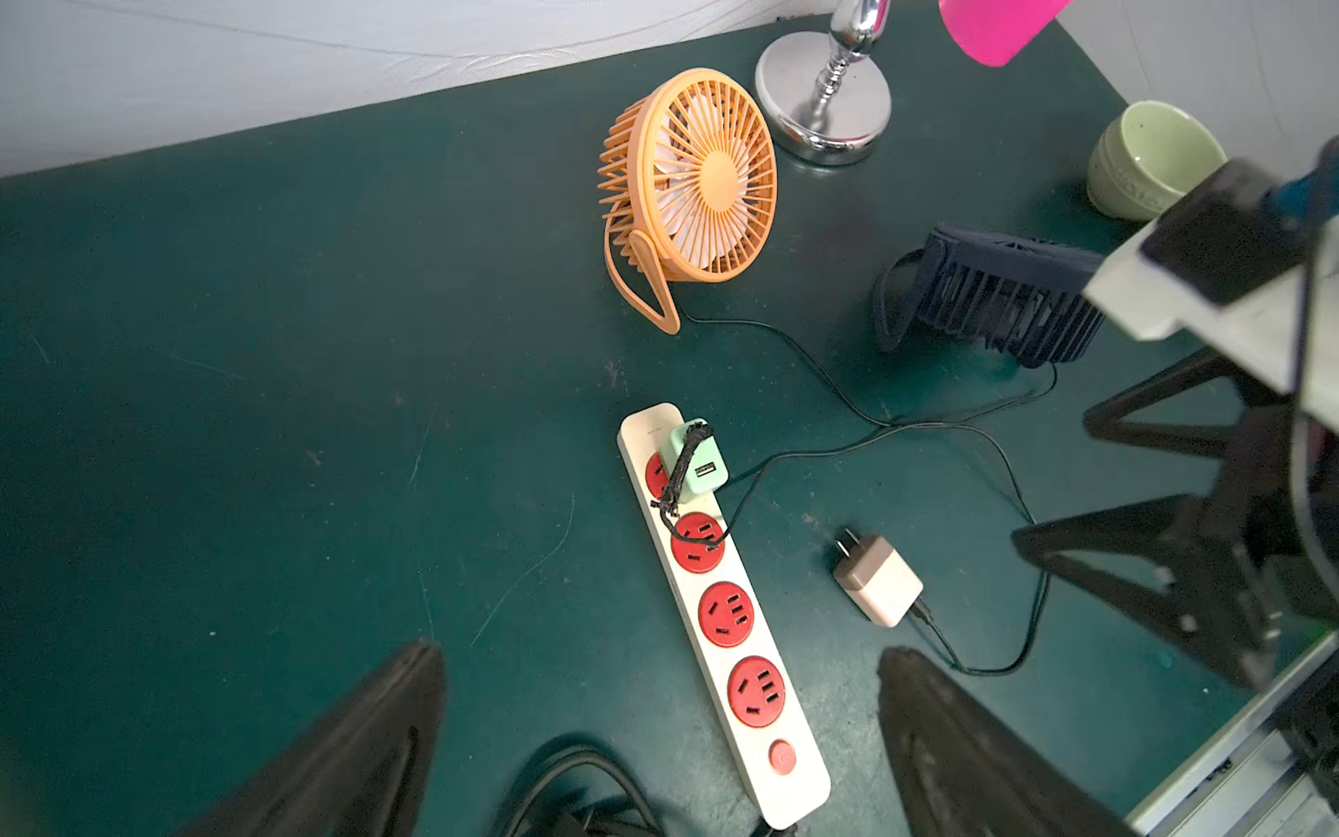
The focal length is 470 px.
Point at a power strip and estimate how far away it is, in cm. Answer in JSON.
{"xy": [750, 687], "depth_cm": 28.5}
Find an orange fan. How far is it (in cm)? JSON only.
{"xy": [690, 161], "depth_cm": 31.1}
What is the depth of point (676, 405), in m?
0.366
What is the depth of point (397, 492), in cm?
31.9
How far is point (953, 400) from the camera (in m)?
0.402
